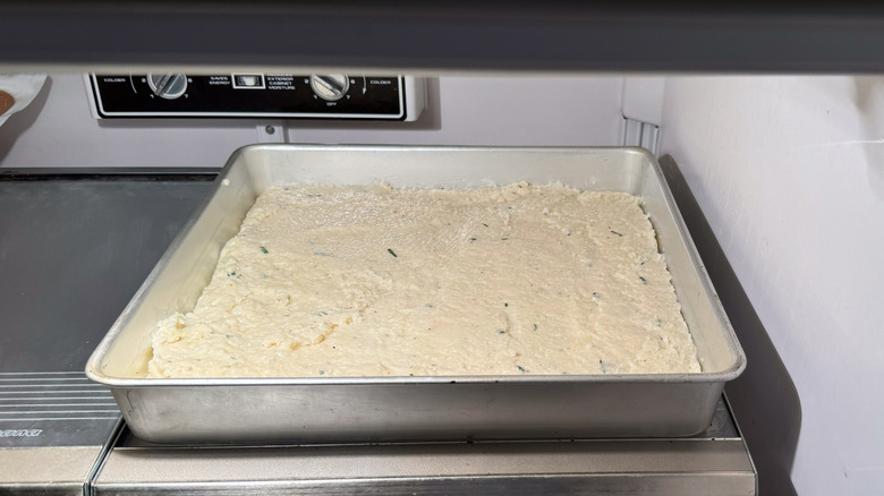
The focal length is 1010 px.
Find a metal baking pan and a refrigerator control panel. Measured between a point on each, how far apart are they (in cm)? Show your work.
Metal baking pan: pixel (413, 394), depth ≈ 54.9 cm
Refrigerator control panel: pixel (255, 96), depth ≈ 81.3 cm
Offset in the image plane ≈ 24.3 cm
Depth offset = 81.3 - 54.9 = 26.4 cm
Total distance = √(offset in the image plane² + depth offset²) = √(24.3² + 26.4²) = 35.9 cm
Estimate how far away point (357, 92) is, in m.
0.81
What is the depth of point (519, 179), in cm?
79.8
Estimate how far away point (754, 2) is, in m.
0.33
